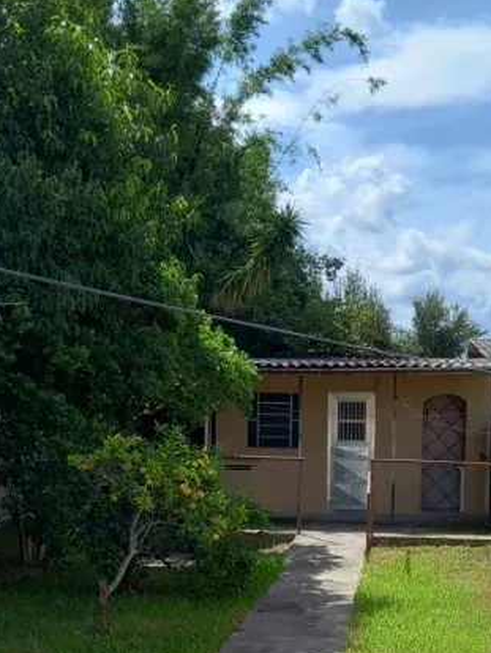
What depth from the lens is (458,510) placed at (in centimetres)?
1585

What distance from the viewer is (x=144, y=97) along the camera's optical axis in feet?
43.4

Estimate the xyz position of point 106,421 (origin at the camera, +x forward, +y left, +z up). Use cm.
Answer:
(1067, 157, -109)

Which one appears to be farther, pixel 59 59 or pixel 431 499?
pixel 431 499

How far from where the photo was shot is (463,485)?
52.1 ft

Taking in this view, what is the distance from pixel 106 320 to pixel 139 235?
1.02 metres

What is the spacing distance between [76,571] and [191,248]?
8.32 m

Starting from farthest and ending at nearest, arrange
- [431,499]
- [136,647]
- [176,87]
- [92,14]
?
[176,87] → [431,499] → [92,14] → [136,647]

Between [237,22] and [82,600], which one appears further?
[237,22]

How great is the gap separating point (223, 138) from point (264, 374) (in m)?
6.36

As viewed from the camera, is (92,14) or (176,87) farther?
(176,87)

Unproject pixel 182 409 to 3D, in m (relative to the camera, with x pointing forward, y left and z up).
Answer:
(11.45, 0.77, -1.02)

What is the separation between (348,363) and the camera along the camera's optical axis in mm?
15213

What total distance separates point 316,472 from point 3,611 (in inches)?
329

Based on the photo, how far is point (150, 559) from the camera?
9314 mm

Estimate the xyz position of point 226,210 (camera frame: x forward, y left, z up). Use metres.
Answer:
(19.46, 0.36, 2.27)

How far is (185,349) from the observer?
11324 mm

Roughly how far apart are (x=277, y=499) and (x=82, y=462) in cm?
839

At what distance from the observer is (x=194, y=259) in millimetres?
18057

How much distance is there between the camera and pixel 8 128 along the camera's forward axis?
31.9ft

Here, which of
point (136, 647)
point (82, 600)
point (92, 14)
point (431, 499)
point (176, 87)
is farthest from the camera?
point (176, 87)

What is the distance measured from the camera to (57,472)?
364 inches

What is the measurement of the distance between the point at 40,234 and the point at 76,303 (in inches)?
33.1
